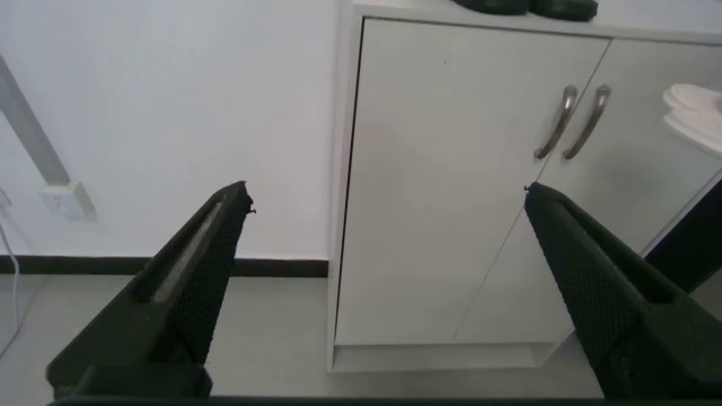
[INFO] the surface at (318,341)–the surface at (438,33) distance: 0.670 m
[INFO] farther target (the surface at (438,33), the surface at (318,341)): the surface at (318,341)
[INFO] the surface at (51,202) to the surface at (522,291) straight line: 0.847 m
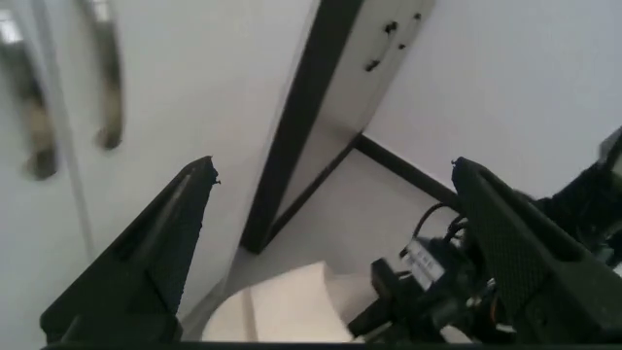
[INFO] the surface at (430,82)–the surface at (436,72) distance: 0.036 m
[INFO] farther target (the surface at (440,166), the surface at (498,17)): the surface at (440,166)
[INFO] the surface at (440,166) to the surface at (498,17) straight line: 0.494 m
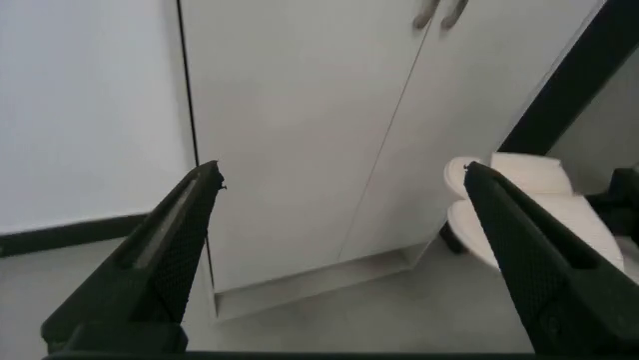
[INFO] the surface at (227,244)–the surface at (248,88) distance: 0.222 m
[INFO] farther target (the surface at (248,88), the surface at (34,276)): the surface at (34,276)
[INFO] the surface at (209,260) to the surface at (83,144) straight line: 0.280 m
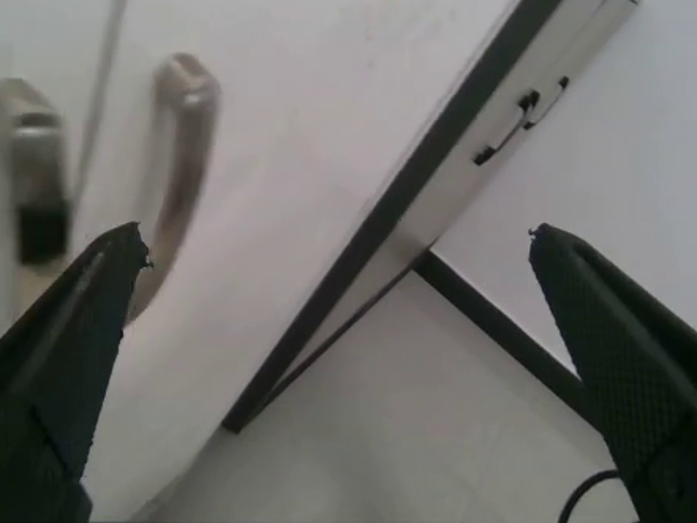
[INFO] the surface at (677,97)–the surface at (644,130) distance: 0.067 m
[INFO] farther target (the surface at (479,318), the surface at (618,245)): the surface at (479,318)
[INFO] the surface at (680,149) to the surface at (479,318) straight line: 0.509 m
